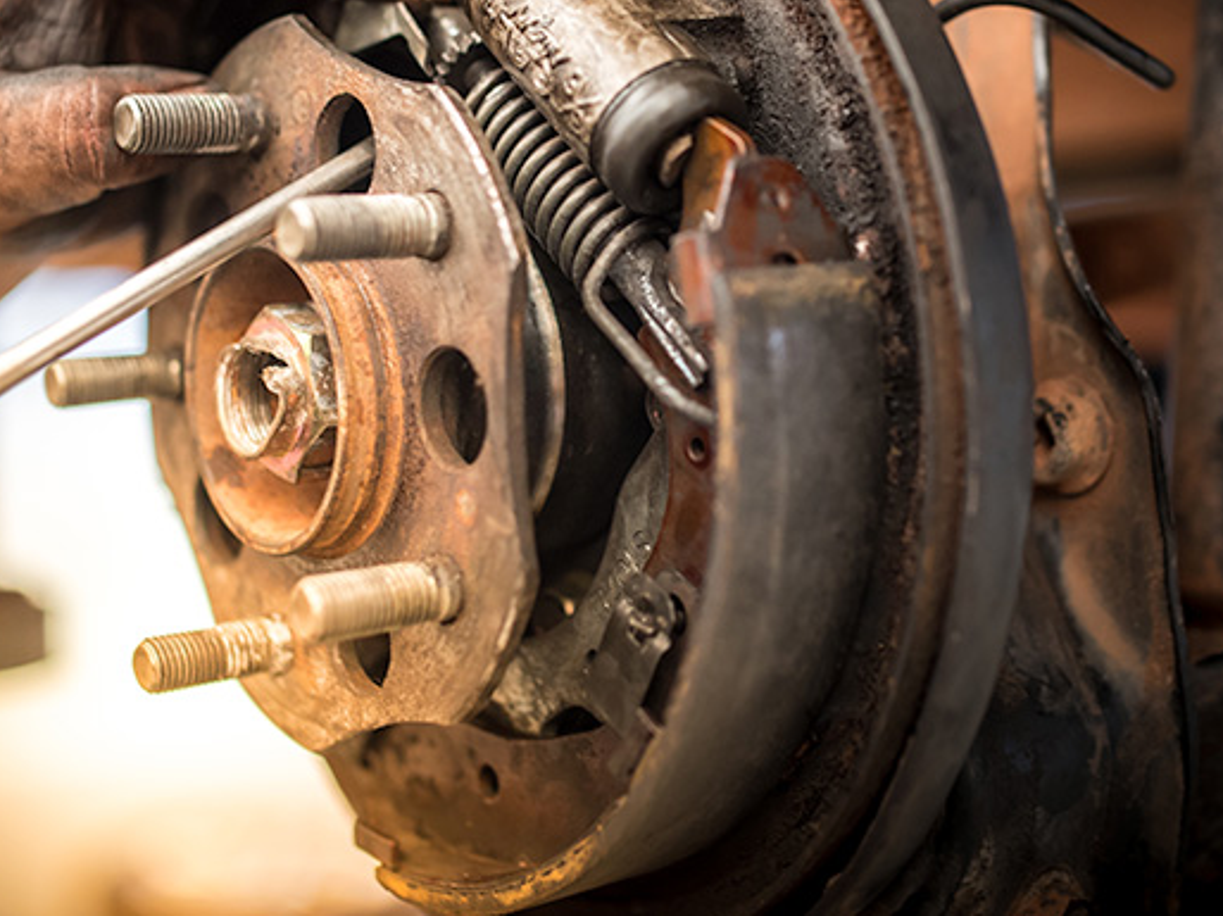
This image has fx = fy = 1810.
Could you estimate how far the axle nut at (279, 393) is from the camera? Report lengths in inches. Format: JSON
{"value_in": 13.8}
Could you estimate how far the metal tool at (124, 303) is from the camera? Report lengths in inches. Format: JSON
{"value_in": 14.1}
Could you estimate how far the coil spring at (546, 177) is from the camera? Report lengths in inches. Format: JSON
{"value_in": 13.4}
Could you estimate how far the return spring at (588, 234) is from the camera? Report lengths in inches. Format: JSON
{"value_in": 13.1}
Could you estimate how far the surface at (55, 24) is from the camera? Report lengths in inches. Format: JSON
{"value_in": 16.7}
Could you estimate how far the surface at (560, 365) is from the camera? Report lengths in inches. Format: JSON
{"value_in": 13.3}
